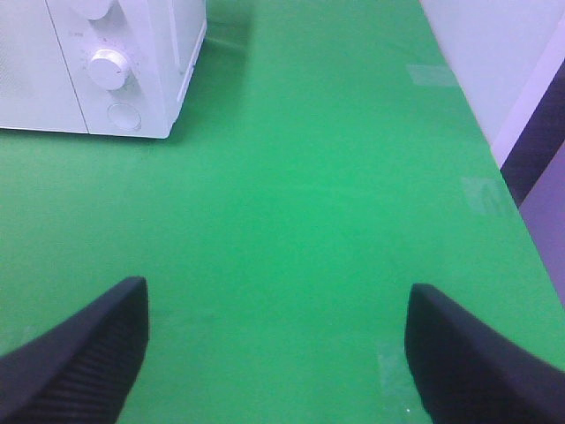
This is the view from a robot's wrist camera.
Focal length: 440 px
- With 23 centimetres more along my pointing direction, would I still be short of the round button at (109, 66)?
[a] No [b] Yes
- [b]
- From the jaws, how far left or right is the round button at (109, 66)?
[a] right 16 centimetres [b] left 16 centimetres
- [b]
